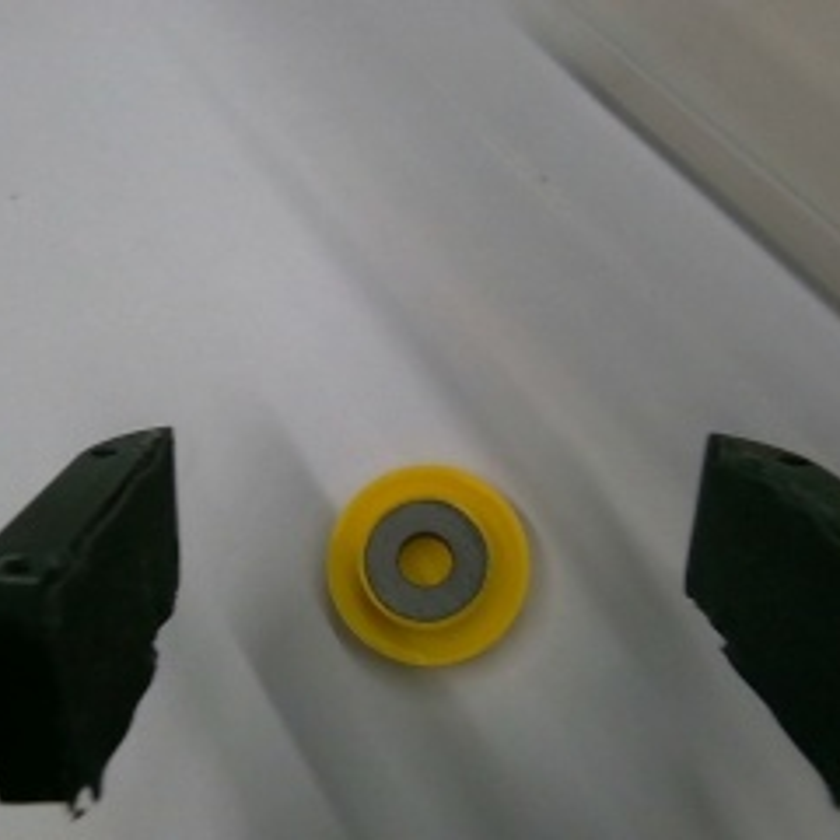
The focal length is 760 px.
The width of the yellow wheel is 3 cm.
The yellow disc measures 3 cm across.
